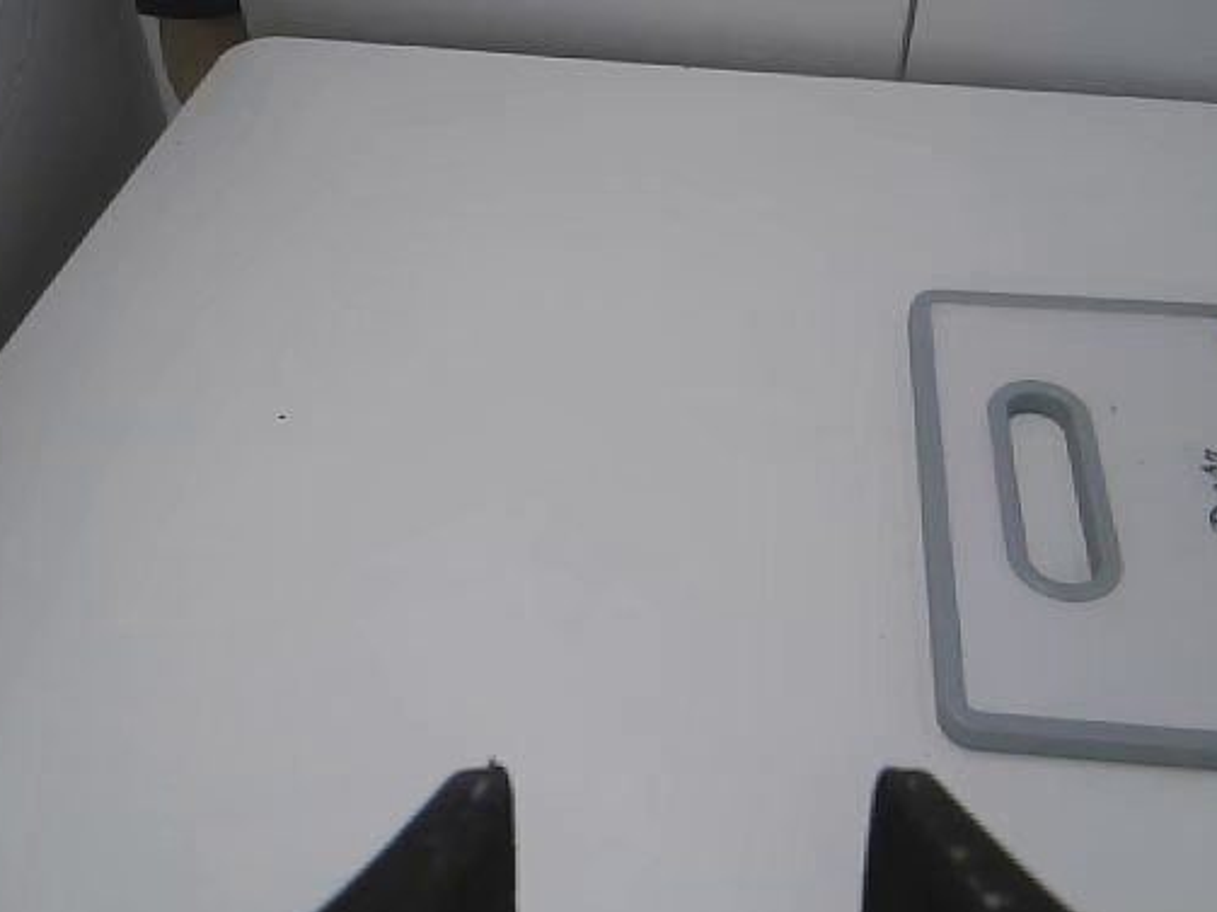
> Work out how far the handle is from the camera's viewpoint. Report lengths in cm. Tell me briefly.
From where the picture was taken, the handle is about 48.6 centimetres away.
> The handle — how wide is it in reality? Report lengths in cm. Tell me briefly.
The width across the handle works out to 4.1 centimetres.
